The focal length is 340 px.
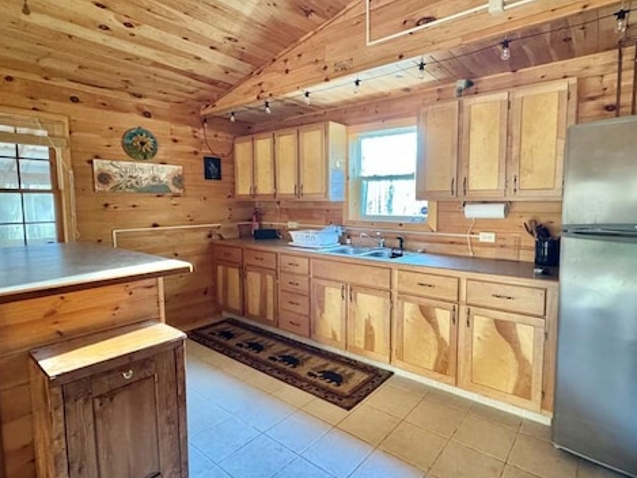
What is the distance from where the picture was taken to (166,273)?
5.45 feet

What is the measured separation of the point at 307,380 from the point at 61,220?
2601mm

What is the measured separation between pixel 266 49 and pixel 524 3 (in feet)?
6.72

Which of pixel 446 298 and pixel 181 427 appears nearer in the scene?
pixel 181 427

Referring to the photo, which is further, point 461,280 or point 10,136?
point 10,136

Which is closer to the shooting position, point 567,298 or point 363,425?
point 567,298

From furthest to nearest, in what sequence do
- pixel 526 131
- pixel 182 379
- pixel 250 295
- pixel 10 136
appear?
pixel 250 295 → pixel 10 136 → pixel 526 131 → pixel 182 379

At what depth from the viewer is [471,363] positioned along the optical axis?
232cm

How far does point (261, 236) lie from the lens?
4192mm

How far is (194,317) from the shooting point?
4.16 m

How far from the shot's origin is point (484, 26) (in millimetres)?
1857

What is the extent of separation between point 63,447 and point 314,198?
8.71 feet

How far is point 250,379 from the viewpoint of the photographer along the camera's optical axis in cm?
285

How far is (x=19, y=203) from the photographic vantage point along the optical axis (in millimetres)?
3085

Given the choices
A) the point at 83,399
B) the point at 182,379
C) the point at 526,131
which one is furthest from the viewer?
the point at 526,131

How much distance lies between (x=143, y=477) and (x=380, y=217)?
2637mm

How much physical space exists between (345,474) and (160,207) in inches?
125

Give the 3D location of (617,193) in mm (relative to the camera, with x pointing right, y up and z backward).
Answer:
(1518, 231, -1583)

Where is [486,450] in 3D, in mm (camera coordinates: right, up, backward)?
(991, -1225, -1934)

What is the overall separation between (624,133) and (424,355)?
187 centimetres

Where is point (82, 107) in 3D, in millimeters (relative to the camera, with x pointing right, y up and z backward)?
(-2079, 1179, -3279)

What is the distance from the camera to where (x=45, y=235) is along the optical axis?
326cm

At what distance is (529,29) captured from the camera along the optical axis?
5.76ft
